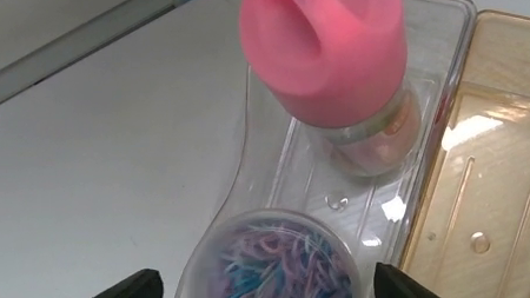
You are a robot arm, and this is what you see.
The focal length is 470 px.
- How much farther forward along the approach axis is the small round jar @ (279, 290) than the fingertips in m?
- 0.017m
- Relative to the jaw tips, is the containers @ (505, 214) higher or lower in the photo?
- Higher
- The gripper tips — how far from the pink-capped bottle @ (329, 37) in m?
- 0.076m
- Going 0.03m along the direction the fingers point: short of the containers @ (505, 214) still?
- Yes
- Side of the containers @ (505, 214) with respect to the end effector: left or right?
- Right
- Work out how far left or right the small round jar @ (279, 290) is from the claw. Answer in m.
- Right: 0.004m
